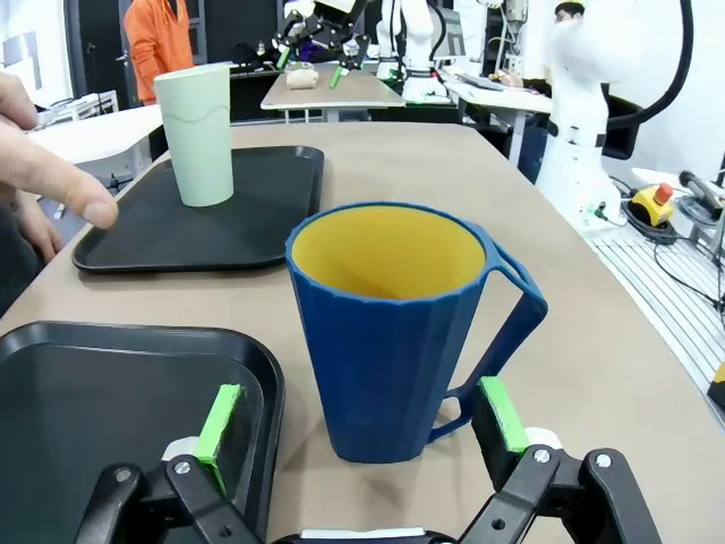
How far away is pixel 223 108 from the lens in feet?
1.339

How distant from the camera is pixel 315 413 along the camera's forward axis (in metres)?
0.225

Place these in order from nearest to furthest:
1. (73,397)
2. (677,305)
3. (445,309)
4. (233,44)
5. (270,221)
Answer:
1. (445,309)
2. (73,397)
3. (270,221)
4. (677,305)
5. (233,44)

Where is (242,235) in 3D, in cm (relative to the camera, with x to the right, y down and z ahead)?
(-11.7, -4.3, 39.0)

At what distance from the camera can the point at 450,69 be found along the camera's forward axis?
226.9 centimetres

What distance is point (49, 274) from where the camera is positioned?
33.2 centimetres

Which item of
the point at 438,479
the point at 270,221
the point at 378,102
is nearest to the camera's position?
the point at 438,479

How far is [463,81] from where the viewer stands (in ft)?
6.584

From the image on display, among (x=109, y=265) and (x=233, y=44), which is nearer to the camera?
(x=109, y=265)

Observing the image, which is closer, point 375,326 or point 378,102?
point 375,326

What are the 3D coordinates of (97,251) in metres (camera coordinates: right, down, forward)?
(-0.275, -0.029, 0.366)

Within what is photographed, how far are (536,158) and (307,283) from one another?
7.197 ft

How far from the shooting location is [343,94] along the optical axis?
164.7 cm

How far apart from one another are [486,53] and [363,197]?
4.087m

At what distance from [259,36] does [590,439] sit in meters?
4.486

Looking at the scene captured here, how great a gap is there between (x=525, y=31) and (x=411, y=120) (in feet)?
9.856

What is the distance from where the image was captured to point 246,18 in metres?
3.531

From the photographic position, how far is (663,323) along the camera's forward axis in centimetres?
49.5

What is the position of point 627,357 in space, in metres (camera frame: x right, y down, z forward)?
(0.199, 0.059, 0.260)

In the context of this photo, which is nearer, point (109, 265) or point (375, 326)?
point (375, 326)

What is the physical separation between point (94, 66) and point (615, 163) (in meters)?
4.945

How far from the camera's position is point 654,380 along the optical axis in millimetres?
239

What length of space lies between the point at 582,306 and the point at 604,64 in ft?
1.541
